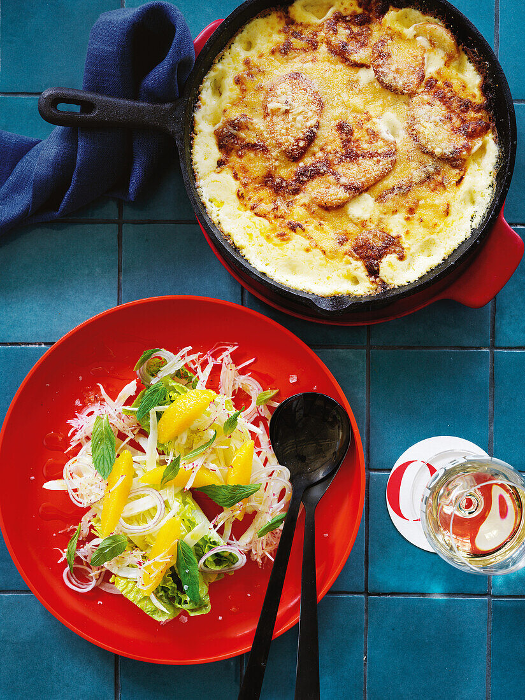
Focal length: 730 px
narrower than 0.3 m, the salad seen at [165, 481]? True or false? True.
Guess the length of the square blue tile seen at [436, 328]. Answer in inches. It measures roughly 4.1 in.
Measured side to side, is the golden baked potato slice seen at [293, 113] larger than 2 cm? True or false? True.
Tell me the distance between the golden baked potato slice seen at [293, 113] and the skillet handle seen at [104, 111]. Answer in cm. Around 14.4 cm, point to point.
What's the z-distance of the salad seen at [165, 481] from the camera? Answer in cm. 57.9 cm.
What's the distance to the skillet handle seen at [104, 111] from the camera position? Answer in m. Its depth is about 0.562 m.
